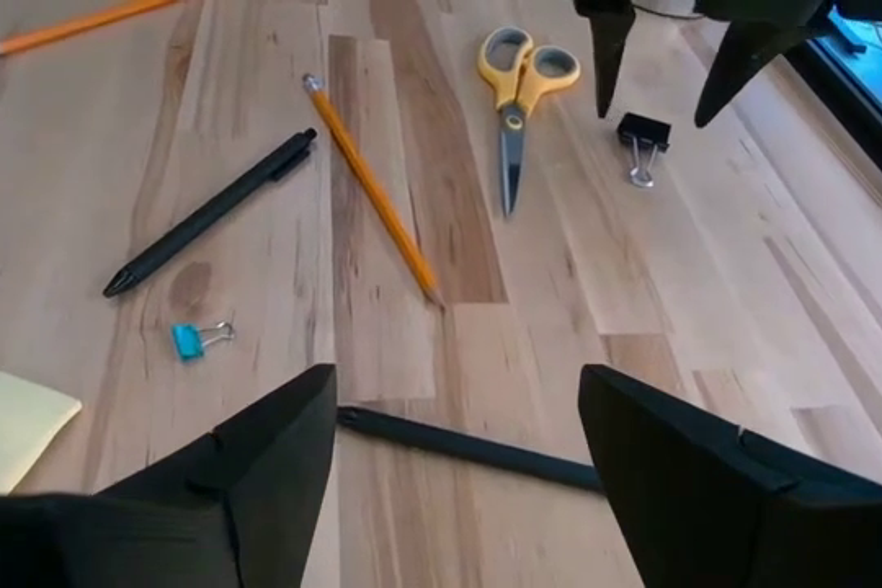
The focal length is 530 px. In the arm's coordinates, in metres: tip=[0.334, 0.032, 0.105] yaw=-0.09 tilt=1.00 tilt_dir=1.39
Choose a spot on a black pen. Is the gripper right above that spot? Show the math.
Black pen: at (291, 154)
Spot straight below the gripper: (399, 527)
Offset right in the image: about -0.067 m
Offset up in the image: about 0.191 m
Image right, in the arm's axes = (cos(yaw), sin(yaw)) = (cos(-0.09), sin(-0.09)) = (0.996, -0.090)
Image up, in the arm's axes = (-sin(yaw), cos(yaw)) = (0.090, 0.996)
Move = offset right * image right + offset up * image up = -0.067 * (0.996, -0.090) + 0.191 * (0.090, 0.996) = (-0.050, 0.196) m
New position = tip + move = (0.334, 0.032) + (-0.050, 0.196) = (0.284, 0.228) m
Distance to move = sqrt((-0.050)^2 + 0.196^2) = 0.202 m
Lined up (within 0.02 m)? 0.202 >= 0.02, so no
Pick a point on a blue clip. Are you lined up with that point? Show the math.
Blue clip: at (188, 342)
Spot straight below the gripper: (399, 527)
Offset right in the image: about -0.095 m
Offset up in the image: about 0.070 m
Image right, in the arm's axes = (cos(yaw), sin(yaw)) = (cos(-0.09), sin(-0.09)) = (0.996, -0.090)
Image up, in the arm's axes = (-sin(yaw), cos(yaw)) = (0.090, 0.996)
Move = offset right * image right + offset up * image up = -0.095 * (0.996, -0.090) + 0.070 * (0.090, 0.996) = (-0.088, 0.078) m
New position = tip + move = (0.334, 0.032) + (-0.088, 0.078) = (0.246, 0.110) m
Distance to move = sqrt((-0.088)^2 + 0.078^2) = 0.118 m
Lined up (within 0.02 m)? 0.118 >= 0.02, so no
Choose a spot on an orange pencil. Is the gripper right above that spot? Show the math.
Orange pencil: at (378, 196)
Spot straight below the gripper: (399, 527)
Offset right in the image: about -0.017 m
Offset up in the image: about 0.169 m
Image right, in the arm's axes = (cos(yaw), sin(yaw)) = (cos(-0.09), sin(-0.09)) = (0.996, -0.090)
Image up, in the arm's axes = (-sin(yaw), cos(yaw)) = (0.090, 0.996)
Move = offset right * image right + offset up * image up = -0.017 * (0.996, -0.090) + 0.169 * (0.090, 0.996) = (-0.002, 0.170) m
New position = tip + move = (0.334, 0.032) + (-0.002, 0.170) = (0.332, 0.202) m
Distance to move = sqrt((-0.002)^2 + 0.170^2) = 0.170 m
Lined up (within 0.02 m)? 0.170 >= 0.02, so no
